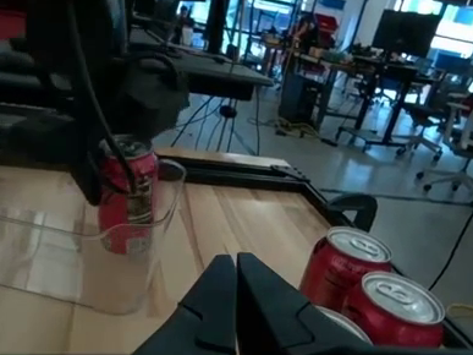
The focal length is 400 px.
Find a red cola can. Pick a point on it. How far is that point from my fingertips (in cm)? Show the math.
Where the fingertips would meet: pixel (226, 269), depth ≈ 10.9 cm
Red cola can: pixel (125, 207), depth ≈ 39.2 cm
Ahead = object depth - fingertip depth = 39.2 - 10.9 = 28.3 cm
Right of the fingertips ≈ -7.2 cm
Down from the fingertips ≈ -1.2 cm
Straight-line distance = √(ahead² + right² + down²) = √(28.3² + (-7.2)² + (-1.2)²) = 29.2 cm
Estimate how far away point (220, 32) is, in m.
1.377
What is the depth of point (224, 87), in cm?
102.8
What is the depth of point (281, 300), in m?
0.076
